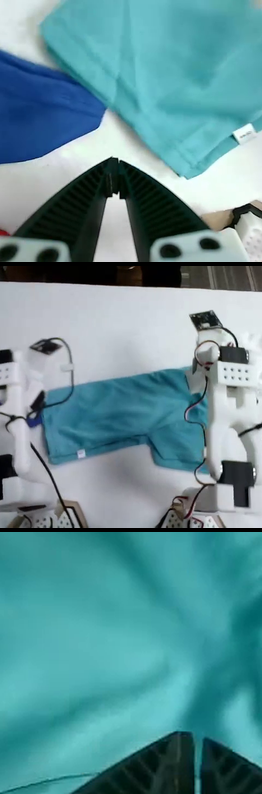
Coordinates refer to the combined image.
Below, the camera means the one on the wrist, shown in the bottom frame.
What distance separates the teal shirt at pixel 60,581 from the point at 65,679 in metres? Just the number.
0.033

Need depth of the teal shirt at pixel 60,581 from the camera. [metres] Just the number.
0.192

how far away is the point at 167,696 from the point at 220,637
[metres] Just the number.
0.027

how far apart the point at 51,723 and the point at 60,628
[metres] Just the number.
0.032

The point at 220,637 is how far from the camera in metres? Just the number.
0.186

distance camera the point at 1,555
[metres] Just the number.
0.192

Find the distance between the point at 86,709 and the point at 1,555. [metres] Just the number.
0.056

